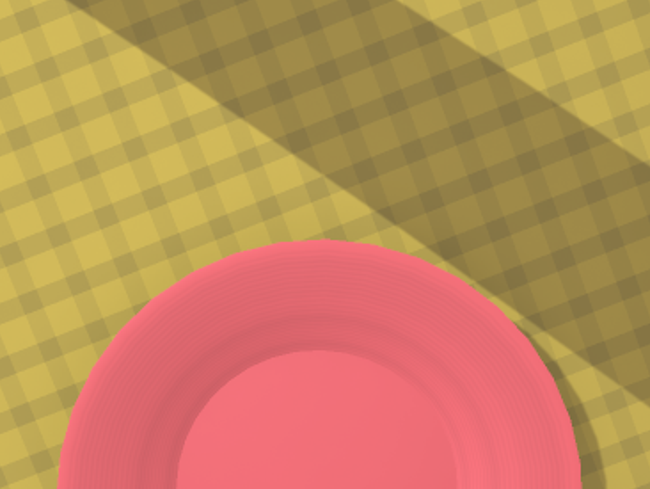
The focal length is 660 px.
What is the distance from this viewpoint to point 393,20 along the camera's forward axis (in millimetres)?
240

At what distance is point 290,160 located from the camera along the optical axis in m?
0.236

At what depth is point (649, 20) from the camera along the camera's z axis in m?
0.248

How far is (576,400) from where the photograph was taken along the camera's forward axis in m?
0.242

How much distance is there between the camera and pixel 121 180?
0.231 m

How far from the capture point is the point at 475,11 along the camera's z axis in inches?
9.56

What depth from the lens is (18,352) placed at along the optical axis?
22.6 cm

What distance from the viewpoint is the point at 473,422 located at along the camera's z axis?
0.230 metres

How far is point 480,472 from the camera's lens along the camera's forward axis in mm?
231
